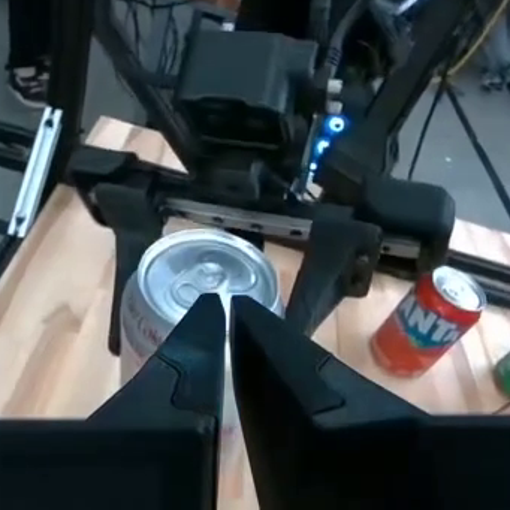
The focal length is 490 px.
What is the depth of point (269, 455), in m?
0.075
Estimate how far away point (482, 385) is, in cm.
54.9
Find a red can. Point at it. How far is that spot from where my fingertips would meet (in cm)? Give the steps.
Where the fingertips would meet: pixel (237, 318), depth ≈ 10.9 cm
Red can: pixel (437, 313), depth ≈ 46.1 cm
Ahead = object depth - fingertip depth = 46.1 - 10.9 = 35.2 cm
Right of the fingertips ≈ 22.4 cm
Down from the fingertips ≈ 5.6 cm
Distance = √(ahead² + right² + down²) = √(35.2² + 22.4² + 5.6²) = 42.1 cm
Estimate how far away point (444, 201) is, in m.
0.196
